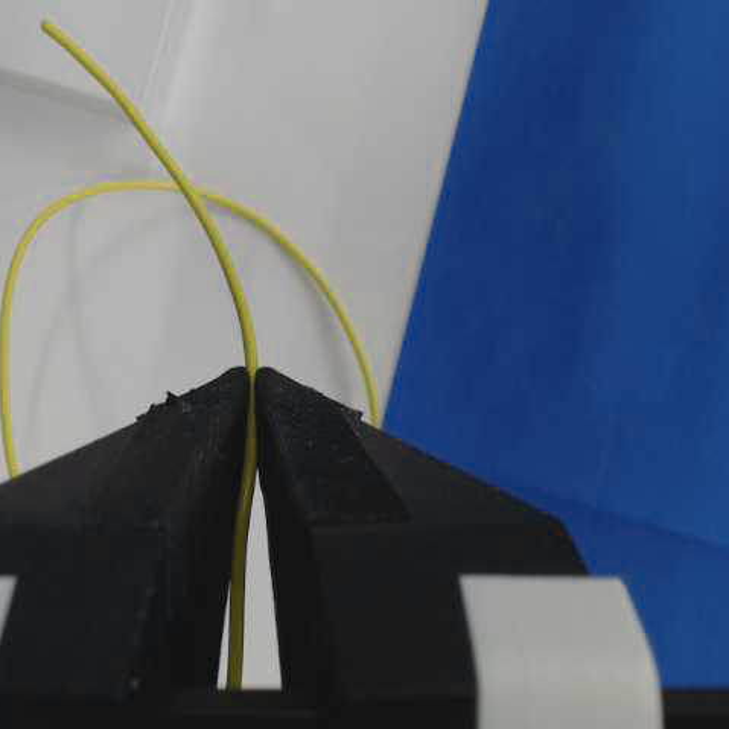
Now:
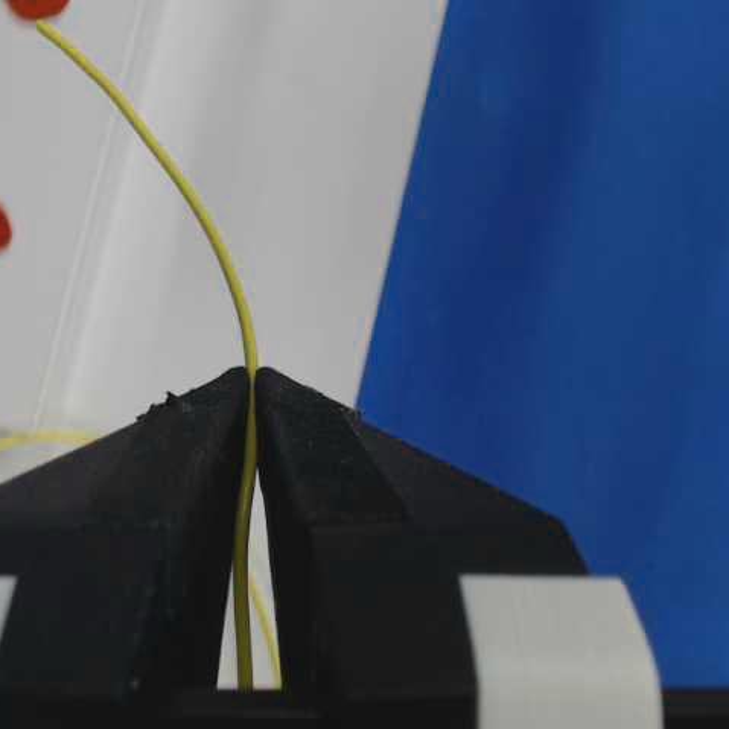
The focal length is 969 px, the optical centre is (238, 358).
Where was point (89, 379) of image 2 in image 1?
[187, 88]
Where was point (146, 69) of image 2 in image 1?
out of view
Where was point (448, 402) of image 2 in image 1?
[539, 137]
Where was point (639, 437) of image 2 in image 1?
[727, 183]
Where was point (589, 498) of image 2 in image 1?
[676, 241]
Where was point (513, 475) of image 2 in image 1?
[602, 213]
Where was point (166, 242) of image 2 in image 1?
out of view
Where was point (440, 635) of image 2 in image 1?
on the gripper
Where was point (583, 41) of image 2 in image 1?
out of view
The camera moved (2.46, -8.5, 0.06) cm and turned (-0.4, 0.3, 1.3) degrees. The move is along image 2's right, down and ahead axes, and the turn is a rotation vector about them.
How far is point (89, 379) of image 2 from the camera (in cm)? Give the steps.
Match in image 1: (187, 88)
Lens distortion: small
With the camera's turn undone = (187, 88) rotated by (0.4, -0.3, -1.3) degrees = (176, 82)
Shift in y = 82 - 379 = -297 px
Pixels from centre = 82 - 358 = -276 px
Depth = (focal length · move down - pixels from centre · move ahead) / shift = (969 · (-8.5) - (-276) · 0.06) / (-297) = (-8236.5 - (-16.56)) / (-297) = -8219.94 / (-297) = 27.7 cm
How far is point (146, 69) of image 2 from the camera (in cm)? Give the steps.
Match in image 1: out of view, so can't triangulate
Estimated depth ≈ 27.3 cm
